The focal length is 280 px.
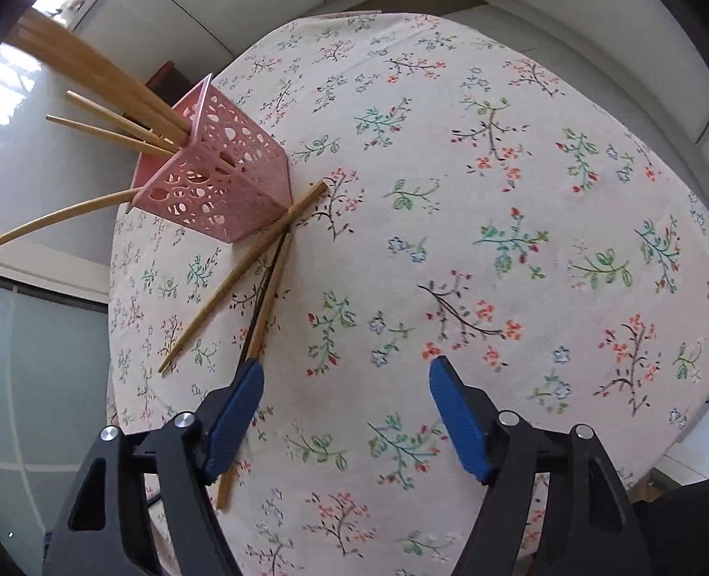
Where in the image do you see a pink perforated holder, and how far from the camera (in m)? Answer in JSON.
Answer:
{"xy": [219, 184], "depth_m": 0.150}

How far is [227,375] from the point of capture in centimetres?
19.7

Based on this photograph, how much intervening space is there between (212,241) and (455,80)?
252 millimetres

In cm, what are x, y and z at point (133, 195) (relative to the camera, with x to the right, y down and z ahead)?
(-13.7, -5.9, 13.1)

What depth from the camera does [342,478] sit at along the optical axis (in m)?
0.147

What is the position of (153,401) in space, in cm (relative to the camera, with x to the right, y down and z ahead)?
(-22.0, 12.4, 23.6)

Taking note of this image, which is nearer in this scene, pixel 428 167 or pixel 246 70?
pixel 428 167

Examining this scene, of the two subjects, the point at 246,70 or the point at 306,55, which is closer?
the point at 306,55

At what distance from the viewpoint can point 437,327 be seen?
5.77 inches

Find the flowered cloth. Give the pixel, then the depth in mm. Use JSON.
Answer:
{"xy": [514, 217], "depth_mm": 141}

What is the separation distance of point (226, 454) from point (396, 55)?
0.315 metres

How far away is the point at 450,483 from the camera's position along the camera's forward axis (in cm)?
12.3

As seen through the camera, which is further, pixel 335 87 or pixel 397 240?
pixel 335 87

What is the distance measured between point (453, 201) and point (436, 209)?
0.039 ft

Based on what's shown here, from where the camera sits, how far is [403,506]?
12.9 centimetres

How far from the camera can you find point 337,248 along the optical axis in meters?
0.181

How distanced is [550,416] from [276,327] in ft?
0.581

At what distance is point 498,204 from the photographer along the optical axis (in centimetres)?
14.6

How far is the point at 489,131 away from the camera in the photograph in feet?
0.508
